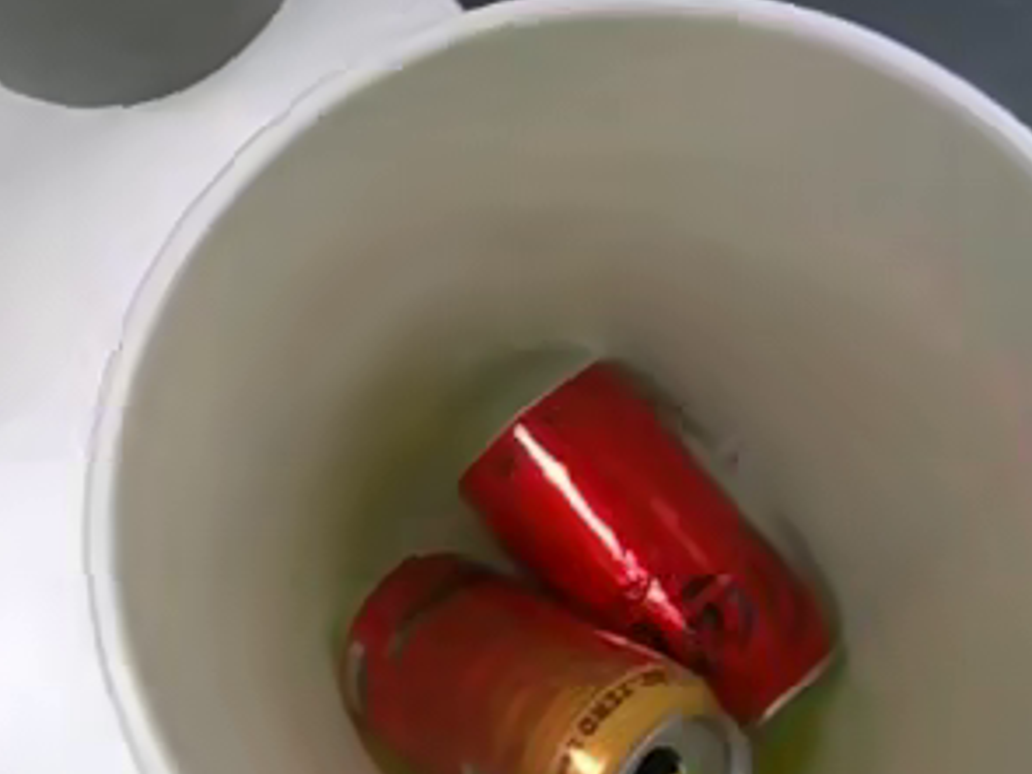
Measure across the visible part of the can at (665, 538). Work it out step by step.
True span ≈ 11.9 cm
Edges: (509, 413), (826, 667)
Apparent span = √((826 - 509)² + (667 - 413)²) = 406 px
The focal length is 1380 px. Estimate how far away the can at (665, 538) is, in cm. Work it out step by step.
Distance from the camera = focal length · true span / apparent span = 1380 · 11.9 / 406 = 40.4 cm
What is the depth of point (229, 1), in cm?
50.6
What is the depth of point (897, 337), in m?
0.324
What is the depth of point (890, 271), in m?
0.309
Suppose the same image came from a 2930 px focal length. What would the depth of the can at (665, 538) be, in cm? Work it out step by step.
Distance from the camera = focal length · true span / apparent span = 2930 · 11.9 / 406 = 85.9 cm
